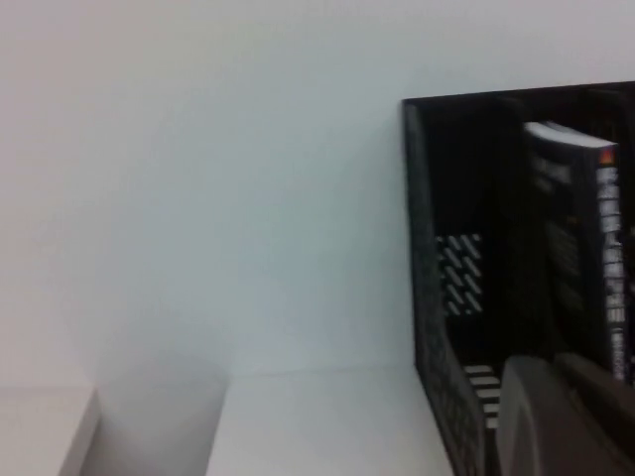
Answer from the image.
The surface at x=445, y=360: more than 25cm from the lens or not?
yes
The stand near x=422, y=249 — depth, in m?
0.545m
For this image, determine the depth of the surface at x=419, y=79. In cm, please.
57.0cm
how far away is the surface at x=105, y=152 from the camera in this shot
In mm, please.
586mm
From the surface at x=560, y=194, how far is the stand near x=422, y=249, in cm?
13.8cm
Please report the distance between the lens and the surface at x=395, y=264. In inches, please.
24.8in
